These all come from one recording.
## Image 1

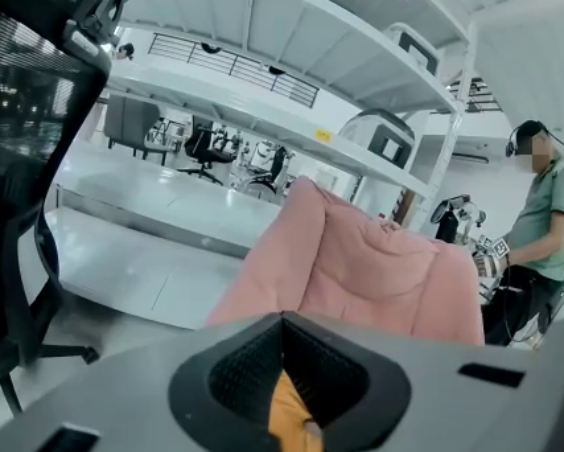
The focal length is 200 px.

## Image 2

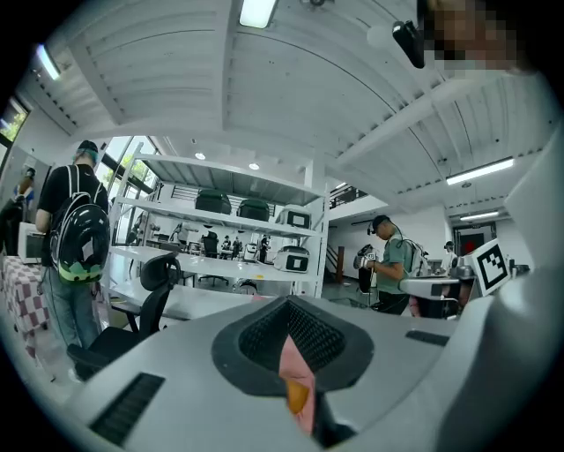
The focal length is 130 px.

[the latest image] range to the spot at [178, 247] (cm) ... 133.9
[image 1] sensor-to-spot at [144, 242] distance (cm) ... 86.3
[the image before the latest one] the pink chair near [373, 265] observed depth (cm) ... 50.6
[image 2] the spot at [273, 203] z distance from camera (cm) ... 173.7
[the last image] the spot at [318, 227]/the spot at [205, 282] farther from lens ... spot at [205, 282]
